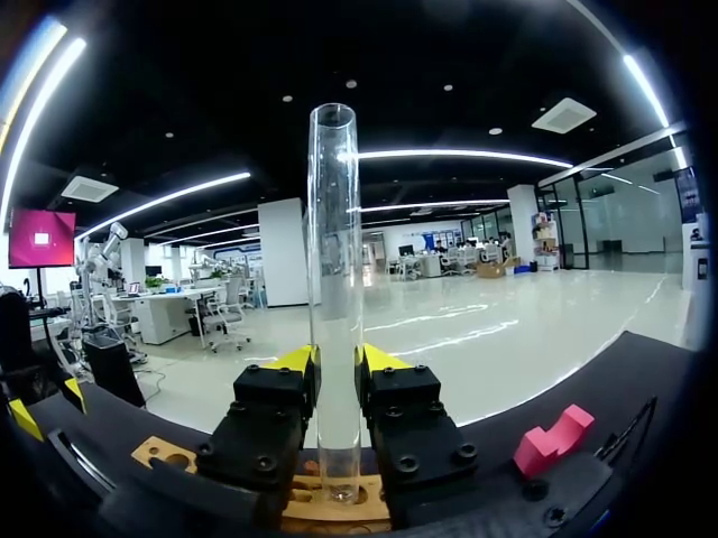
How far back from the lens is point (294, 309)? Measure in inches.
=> About 183.3 in from the camera.
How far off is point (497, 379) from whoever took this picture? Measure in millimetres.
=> Approximately 1388 mm.
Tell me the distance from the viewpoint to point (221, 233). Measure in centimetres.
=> That's 531.1 cm.
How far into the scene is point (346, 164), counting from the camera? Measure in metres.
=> It's roughly 0.094 m from the lens.
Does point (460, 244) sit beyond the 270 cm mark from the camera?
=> yes
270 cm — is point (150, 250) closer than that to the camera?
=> no
